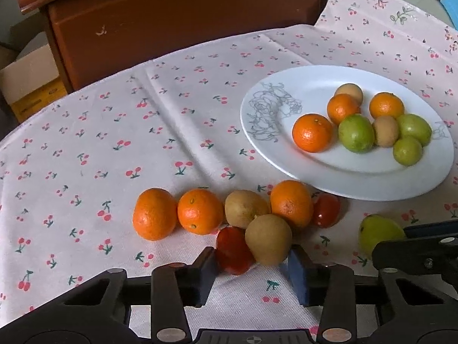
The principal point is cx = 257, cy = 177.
camera frame is x right, y down, z forward. where is the brown kiwi, in meters? -> (0.007, 0.028, 0.145)
